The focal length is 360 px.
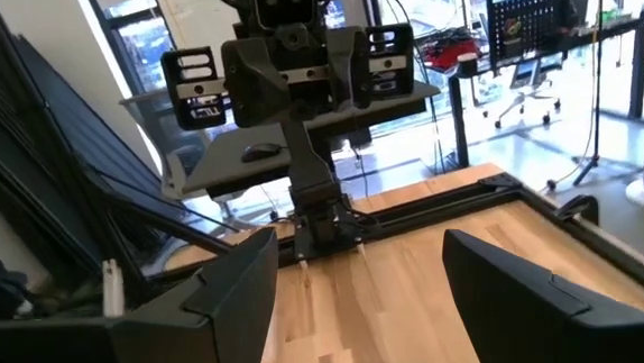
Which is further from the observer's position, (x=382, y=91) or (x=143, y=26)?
(x=143, y=26)

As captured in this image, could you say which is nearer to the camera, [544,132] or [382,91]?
[382,91]

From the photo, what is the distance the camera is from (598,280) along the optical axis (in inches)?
17.78

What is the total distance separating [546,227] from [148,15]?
11.701 feet

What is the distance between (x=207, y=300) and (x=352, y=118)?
99.5 cm

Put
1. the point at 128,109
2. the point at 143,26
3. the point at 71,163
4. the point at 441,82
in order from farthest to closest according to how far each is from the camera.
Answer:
1. the point at 143,26
2. the point at 441,82
3. the point at 128,109
4. the point at 71,163

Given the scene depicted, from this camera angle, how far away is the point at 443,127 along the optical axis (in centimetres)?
311.6

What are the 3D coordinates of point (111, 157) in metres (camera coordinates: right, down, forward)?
(-1.652, -0.186, 2.898)

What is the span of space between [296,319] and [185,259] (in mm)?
343

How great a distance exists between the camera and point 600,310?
6.0 centimetres

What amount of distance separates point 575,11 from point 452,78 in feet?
2.458

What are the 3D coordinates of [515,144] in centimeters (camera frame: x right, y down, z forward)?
(157.5, -30.2, 287.5)

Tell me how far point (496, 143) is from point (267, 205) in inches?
76.72

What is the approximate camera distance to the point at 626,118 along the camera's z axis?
2.740 meters

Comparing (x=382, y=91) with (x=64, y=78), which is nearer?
(x=382, y=91)

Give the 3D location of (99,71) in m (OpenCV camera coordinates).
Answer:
(-1.835, -0.908, 3.032)

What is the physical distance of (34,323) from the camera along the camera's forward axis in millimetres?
36

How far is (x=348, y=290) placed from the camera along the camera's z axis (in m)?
0.568

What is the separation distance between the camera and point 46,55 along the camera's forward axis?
2928 mm

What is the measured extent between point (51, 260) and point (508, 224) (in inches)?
119.89

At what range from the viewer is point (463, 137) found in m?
2.610

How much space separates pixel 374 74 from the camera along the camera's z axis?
0.290 m

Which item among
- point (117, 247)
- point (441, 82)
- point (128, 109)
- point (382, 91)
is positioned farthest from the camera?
point (441, 82)
